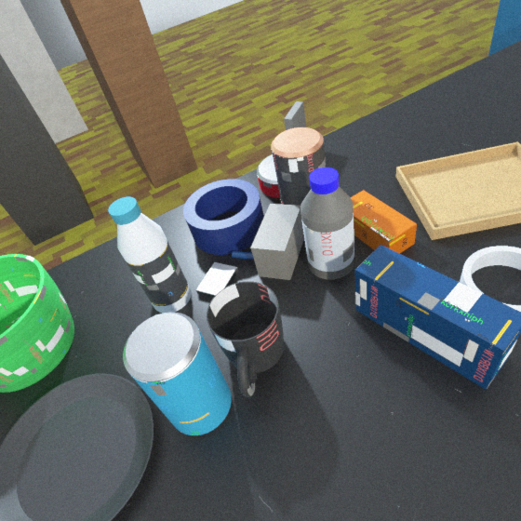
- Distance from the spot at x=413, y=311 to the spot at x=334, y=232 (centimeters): 11.8
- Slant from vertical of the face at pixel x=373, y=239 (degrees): 0
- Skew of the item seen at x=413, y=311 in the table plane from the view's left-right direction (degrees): 46
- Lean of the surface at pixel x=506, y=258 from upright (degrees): 0
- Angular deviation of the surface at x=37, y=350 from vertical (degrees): 8
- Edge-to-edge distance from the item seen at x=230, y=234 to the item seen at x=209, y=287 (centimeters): 2.2
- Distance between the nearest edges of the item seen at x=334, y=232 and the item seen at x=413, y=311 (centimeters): 4.1
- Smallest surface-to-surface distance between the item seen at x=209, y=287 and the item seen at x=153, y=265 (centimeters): 0.9
